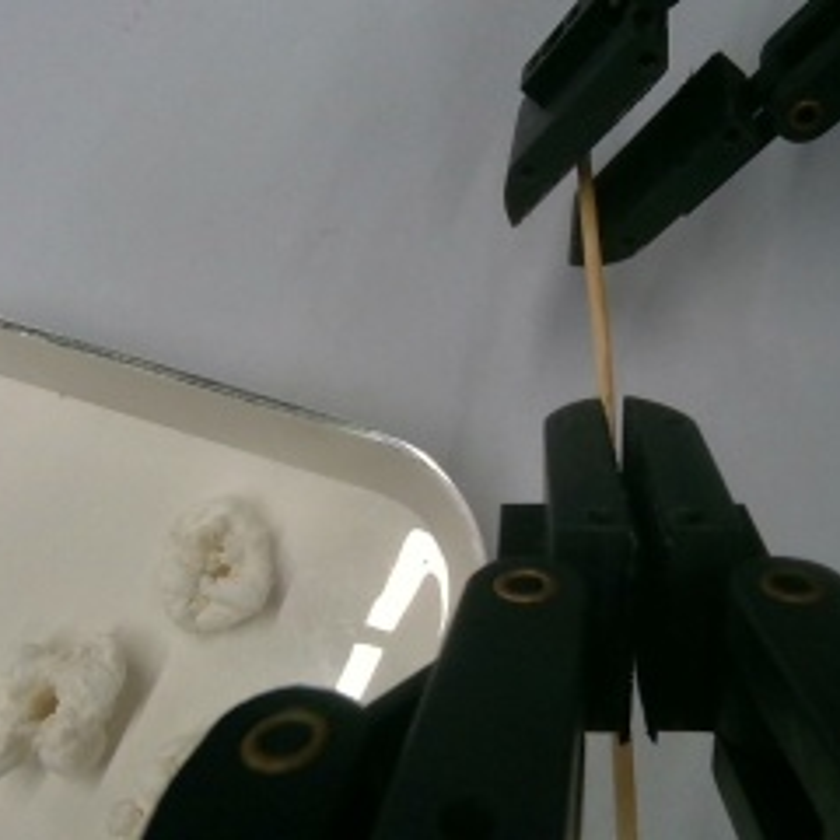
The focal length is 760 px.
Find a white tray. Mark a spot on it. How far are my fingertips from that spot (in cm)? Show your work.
Where the fingertips would meet: pixel (601, 470), depth ≈ 11.4 cm
White tray: pixel (8, 453), depth ≈ 16.1 cm
Forward = object depth - fingertip depth = 16.1 - 11.4 = 4.7 cm
Right of the fingertips ≈ -12.2 cm
Down from the fingertips ≈ 0.0 cm
Total distance = √(forward² + right² + down²) = √(4.7² + (-12.2)² + 0.0²) = 13.1 cm
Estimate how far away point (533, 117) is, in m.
0.132
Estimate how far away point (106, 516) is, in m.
0.156
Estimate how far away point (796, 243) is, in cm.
17.3
